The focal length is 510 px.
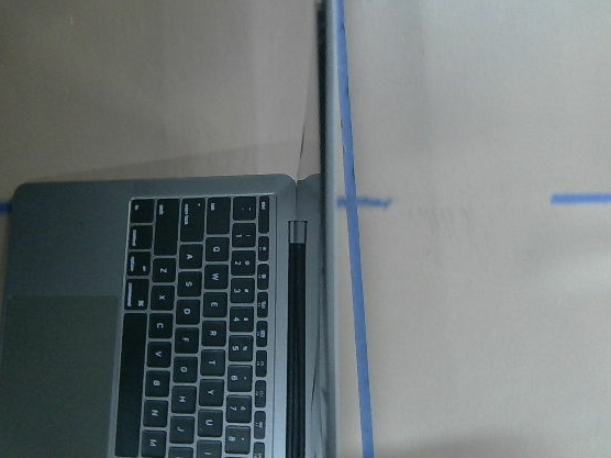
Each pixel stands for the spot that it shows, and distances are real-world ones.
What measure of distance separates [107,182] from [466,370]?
1.126ft

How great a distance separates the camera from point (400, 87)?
1.561 feet

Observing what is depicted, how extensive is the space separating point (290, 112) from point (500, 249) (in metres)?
0.23

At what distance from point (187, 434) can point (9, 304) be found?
159 millimetres

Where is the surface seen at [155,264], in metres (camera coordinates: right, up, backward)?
(-0.110, -0.026, -0.371)

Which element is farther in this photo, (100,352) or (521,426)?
(521,426)

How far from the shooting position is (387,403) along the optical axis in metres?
0.43

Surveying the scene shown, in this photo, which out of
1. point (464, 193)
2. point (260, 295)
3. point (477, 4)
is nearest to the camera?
point (260, 295)

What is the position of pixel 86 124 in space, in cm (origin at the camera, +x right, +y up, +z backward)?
(-17.2, 8.2, -39.8)

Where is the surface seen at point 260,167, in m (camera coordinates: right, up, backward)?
(-0.038, 0.052, -0.431)

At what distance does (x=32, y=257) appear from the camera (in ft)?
1.21

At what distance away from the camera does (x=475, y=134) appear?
49.0 centimetres

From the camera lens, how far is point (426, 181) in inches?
18.53

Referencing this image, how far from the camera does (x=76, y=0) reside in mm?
408

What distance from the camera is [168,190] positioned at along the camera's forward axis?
0.39m

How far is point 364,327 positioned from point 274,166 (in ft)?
0.52

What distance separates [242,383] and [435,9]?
389 mm

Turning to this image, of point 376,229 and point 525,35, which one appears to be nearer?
point 376,229

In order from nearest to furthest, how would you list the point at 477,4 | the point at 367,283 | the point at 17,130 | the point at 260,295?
the point at 260,295 → the point at 17,130 → the point at 367,283 → the point at 477,4

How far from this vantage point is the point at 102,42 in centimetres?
40.9

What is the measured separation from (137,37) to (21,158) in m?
0.13

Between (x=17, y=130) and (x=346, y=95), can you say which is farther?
(x=346, y=95)

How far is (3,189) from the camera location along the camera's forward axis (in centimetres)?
37.6
